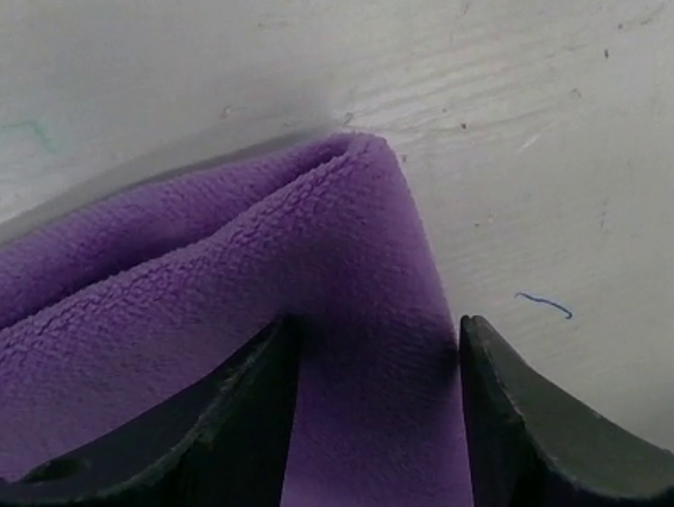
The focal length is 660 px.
Compared with the spot at column 33, row 380, the spot at column 573, row 372 is farther from the lens by 60 mm.
The camera sees the spot at column 226, row 31 at a depth of 152 mm.
Relative to the camera, the spot at column 563, row 87 sits at a depth of 175 mm.
The Euclidean distance from the spot at column 563, row 87 to the spot at column 517, row 68 measures 16 mm.
The estimated distance from the spot at column 33, row 380 to the spot at column 122, row 356 is 20 mm.
The distance between the lens and the spot at column 493, row 66 is 169 mm.
The range from the camera to the spot at column 517, row 68 is 170 mm.
From the look of it, the spot at column 122, row 356 is 159 mm from the camera.
